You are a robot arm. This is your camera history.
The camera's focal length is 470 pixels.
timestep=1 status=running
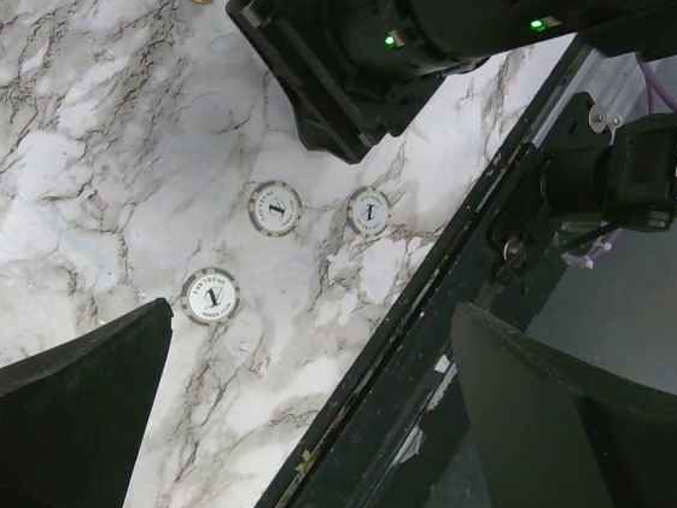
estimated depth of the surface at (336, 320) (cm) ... 37.5
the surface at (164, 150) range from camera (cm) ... 30.2
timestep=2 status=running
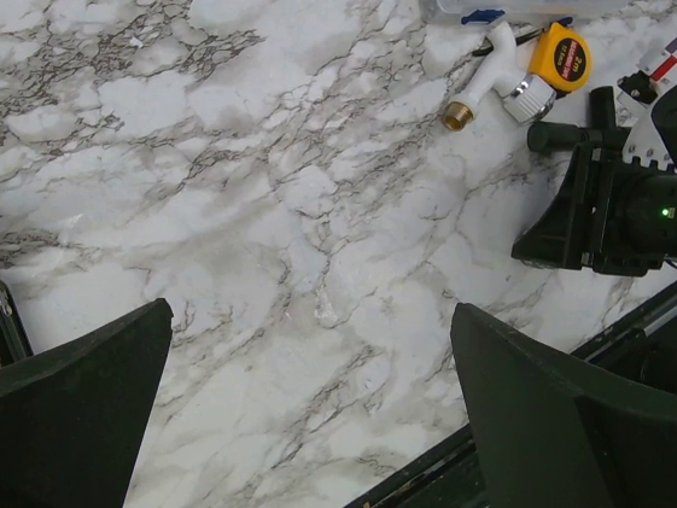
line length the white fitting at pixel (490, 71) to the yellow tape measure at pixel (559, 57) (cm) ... 8.2
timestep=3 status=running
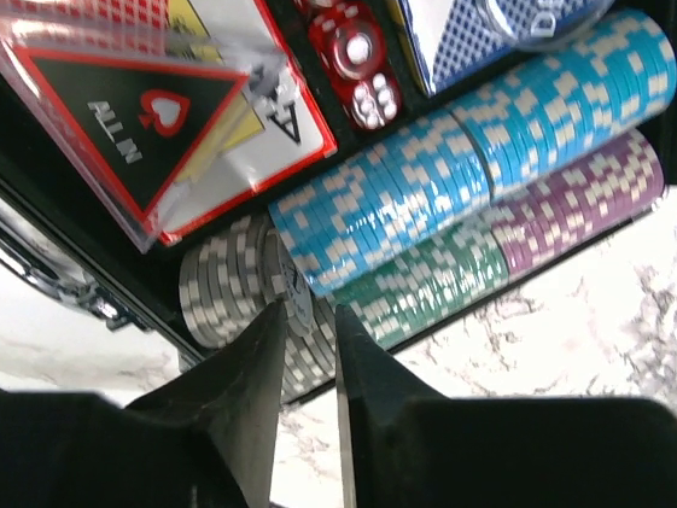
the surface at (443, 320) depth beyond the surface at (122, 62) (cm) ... 9.8
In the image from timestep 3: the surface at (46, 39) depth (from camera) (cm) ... 10.4
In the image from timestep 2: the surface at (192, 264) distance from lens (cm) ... 34.5
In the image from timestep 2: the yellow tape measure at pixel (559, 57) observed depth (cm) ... 43.8
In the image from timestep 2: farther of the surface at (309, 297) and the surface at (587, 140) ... surface at (587, 140)
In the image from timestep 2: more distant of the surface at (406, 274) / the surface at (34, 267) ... surface at (406, 274)
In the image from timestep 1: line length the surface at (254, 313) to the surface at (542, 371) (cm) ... 27.0
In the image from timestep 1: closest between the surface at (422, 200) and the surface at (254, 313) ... surface at (254, 313)
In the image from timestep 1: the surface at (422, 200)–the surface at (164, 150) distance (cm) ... 21.3
